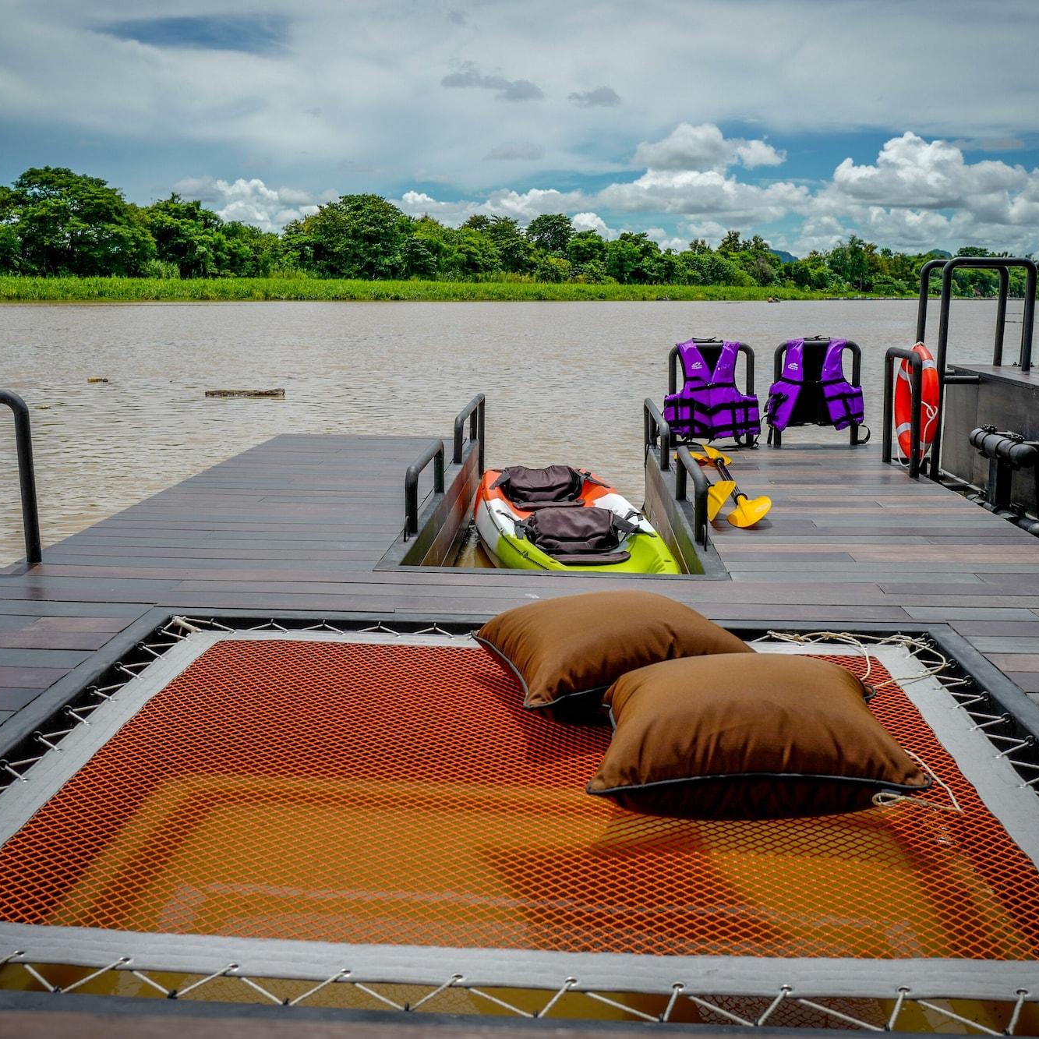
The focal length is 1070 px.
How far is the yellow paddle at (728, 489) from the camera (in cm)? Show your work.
Opposite edges: (715, 457), (715, 521)
Actual size ≈ 27.2 cm
Size in the image = 521 - 457 = 64 px
Distance = focal length × actual size / size in the image = 1070 × 27.2 / 64 = 454.8 cm
